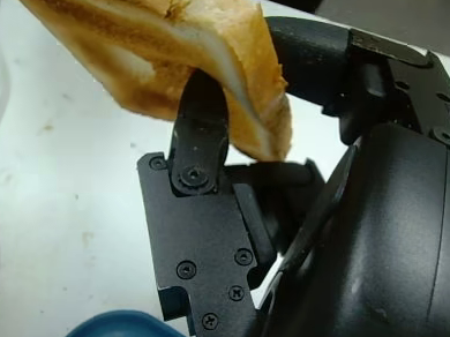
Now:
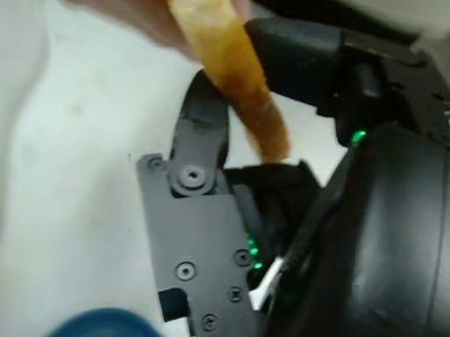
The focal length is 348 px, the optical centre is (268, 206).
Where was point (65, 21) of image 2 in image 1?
[21, 44]
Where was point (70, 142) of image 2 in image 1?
[48, 161]
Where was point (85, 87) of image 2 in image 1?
[53, 103]
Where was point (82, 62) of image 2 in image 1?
[45, 81]
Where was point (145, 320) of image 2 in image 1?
[151, 317]
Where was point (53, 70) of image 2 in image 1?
[18, 95]
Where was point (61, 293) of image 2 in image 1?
[66, 307]
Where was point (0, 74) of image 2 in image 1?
out of view
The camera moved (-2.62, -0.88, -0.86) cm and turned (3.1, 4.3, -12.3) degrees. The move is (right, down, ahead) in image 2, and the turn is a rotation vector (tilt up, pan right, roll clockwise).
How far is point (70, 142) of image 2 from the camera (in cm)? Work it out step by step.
Match in image 1: (48, 161)
Lens distortion: small
Corrected for the turn = (48, 161) rotated by (-3.1, -4.3, 12.3) degrees = (26, 128)
Parallax in x = 26 - 70 = -44 px
Pixels from centre = 26 - 268 = -242 px
Depth = (focal length × move right - pixels from centre × move ahead) / parallax = (348 × (-2.62) - (-242) × (-0.86)) / (-44) = (-911.76 - 208.12) / (-44) = -1119.88 / (-44) = 25.5 cm
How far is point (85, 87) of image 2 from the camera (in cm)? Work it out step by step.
Match in image 1: (53, 103)
Lens distortion: small
Corrected for the turn = (53, 103) rotated by (-3.1, -4.3, 12.3) degrees = (46, 71)
Parallax in x = 46 - 85 = -39 px
Pixels from centre = 46 - 268 = -222 px
Depth = (focal length × move right - pixels from centre × move ahead) / parallax = (348 × (-2.62) - (-222) × (-0.86)) / (-39) = (-911.76 - 190.92) / (-39) = -1102.68 / (-39) = 28.3 cm
